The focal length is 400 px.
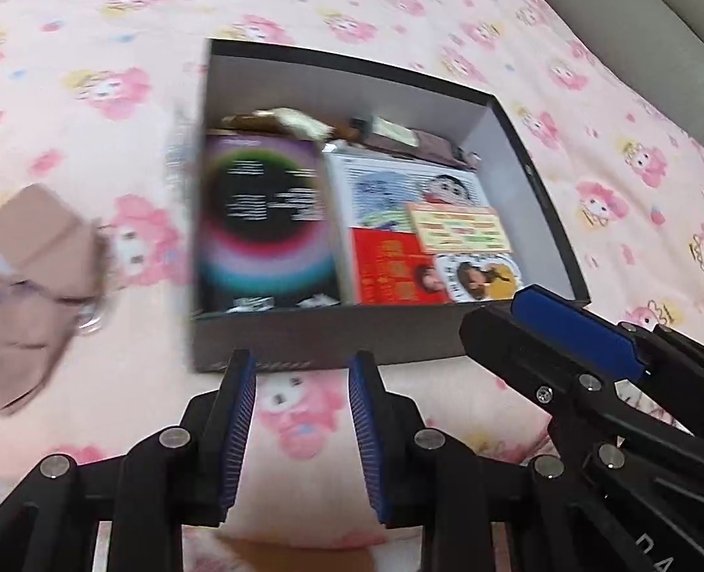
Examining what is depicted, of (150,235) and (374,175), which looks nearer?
(150,235)

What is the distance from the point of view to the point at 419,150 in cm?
38.8

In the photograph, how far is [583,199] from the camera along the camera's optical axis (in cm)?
51.0

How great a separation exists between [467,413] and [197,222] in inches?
10.82

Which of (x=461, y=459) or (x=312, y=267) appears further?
(x=312, y=267)

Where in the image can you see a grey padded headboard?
(661, 50)

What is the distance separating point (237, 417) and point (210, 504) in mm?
28

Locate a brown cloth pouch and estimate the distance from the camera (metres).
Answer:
[19, 279], 0.216 metres

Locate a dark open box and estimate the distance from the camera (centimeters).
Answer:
(366, 338), 25.3 centimeters

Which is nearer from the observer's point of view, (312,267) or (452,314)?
(452,314)

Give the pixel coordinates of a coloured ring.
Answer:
[265, 220]

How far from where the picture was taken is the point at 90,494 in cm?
6.1

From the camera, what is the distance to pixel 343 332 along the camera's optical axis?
23.5 centimetres

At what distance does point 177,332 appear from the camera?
268 millimetres

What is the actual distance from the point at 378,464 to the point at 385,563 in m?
0.260

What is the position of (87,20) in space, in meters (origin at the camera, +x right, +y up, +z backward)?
(-0.330, 0.343, -0.350)

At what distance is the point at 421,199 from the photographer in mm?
357

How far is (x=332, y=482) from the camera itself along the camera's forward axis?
0.896 feet

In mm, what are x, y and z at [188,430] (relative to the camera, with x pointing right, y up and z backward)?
(-36, -33, -81)

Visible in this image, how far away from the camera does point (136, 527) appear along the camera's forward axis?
5.2 centimetres

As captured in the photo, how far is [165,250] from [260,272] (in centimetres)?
8.5
